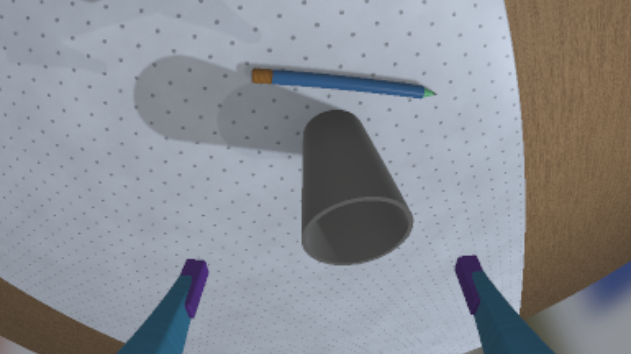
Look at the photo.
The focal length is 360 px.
If the end effector should aim straight at the pen at pixel (338, 82), what in-plane move is needed, in cm?
Right: 0.6 centimetres / up: 3.5 centimetres

Tell me the gap between the fingertips and the cup at pixel (343, 181). Report lengths in cm.
7.0 centimetres

Does point (140, 92) appear on the right-hand side relative to the gripper?
No

What three-part shift, in the hand's frame, reaches point (456, 94), in cm?
Right: 10.0 centimetres / up: 2.1 centimetres / forward: 15.9 centimetres

Sideways move to line up with point (187, 207), please. Report lengths in cm.
Left: 12.6 centimetres

What forward advance puts the fingertips level with the pen at pixel (338, 82), in cm?
13.2 centimetres

how about point (140, 92), up or down from the tool axis in the gripper cam?
Up

